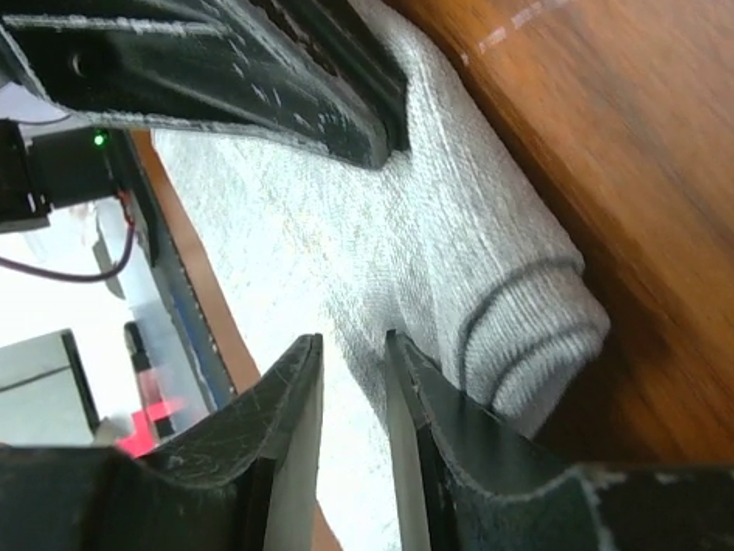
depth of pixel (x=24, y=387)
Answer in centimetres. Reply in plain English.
244.1 centimetres from the camera.
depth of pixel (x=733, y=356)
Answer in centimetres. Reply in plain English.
7.6 centimetres from the camera.
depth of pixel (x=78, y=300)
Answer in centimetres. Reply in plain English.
248.5 centimetres from the camera.
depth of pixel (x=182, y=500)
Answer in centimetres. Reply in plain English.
4.4 centimetres from the camera.
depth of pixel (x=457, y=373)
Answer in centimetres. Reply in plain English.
10.1 centimetres from the camera.
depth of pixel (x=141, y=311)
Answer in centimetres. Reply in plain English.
76.9 centimetres from the camera.
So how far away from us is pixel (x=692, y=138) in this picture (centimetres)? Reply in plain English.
Close to 7.2 centimetres.
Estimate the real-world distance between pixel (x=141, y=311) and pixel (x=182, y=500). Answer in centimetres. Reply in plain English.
Looks like 77.4 centimetres.
